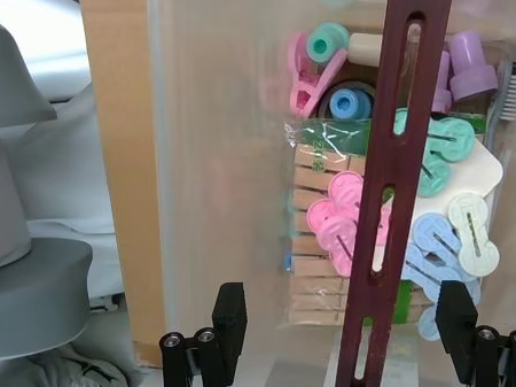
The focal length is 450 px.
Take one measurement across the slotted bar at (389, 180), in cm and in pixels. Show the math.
Actual size: about 1.7 cm
Endpoints: (364, 176), (416, 185)
Size in the image = sqrt((416 - 364)^2 + (185 - 176)^2) = 53 px
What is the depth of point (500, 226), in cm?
32.2
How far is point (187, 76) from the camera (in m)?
0.180
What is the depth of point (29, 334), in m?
0.392
